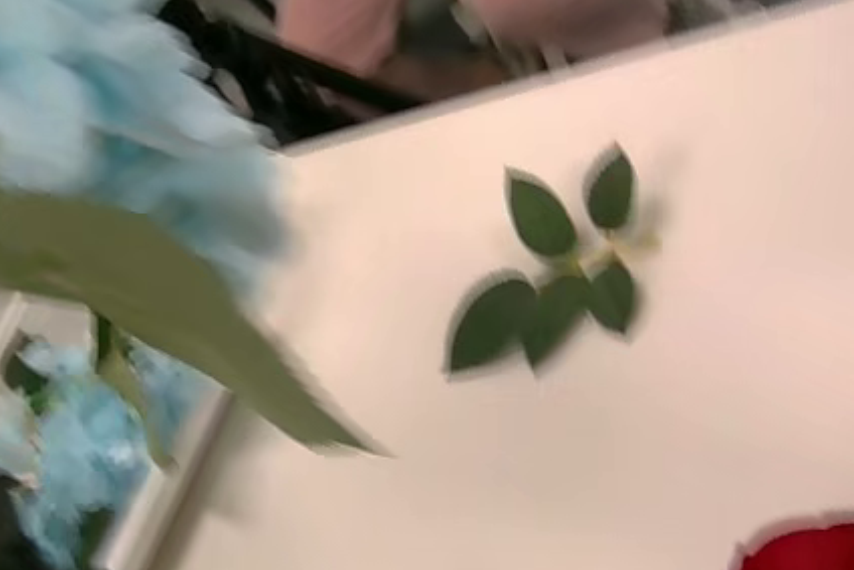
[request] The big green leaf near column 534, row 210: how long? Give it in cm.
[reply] I'd say 5.5 cm.
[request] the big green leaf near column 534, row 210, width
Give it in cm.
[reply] About 2.9 cm, judging by the image.
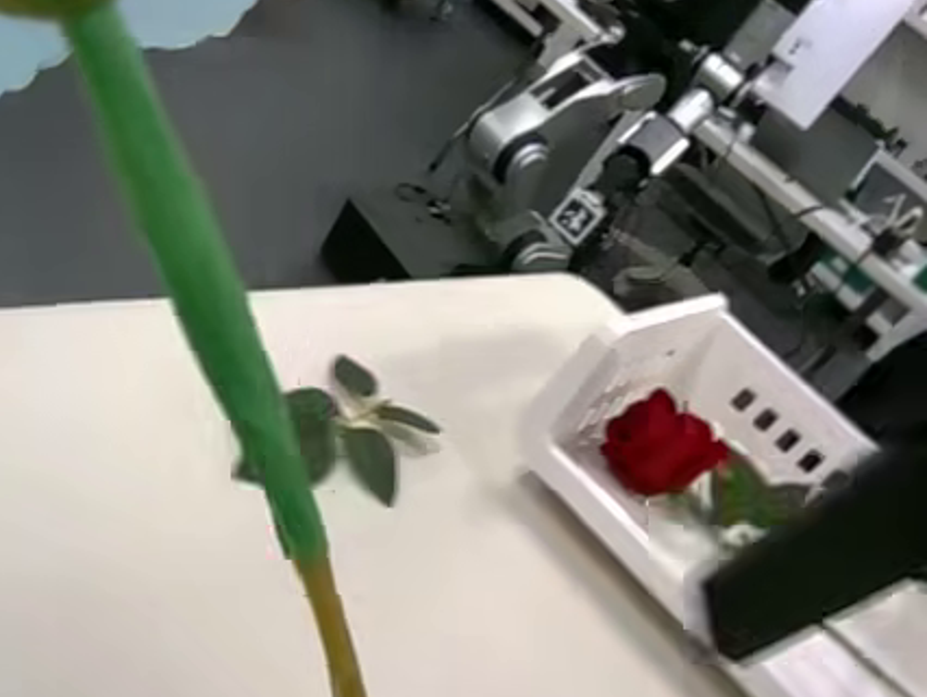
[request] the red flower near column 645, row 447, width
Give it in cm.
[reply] About 7.3 cm, judging by the image.
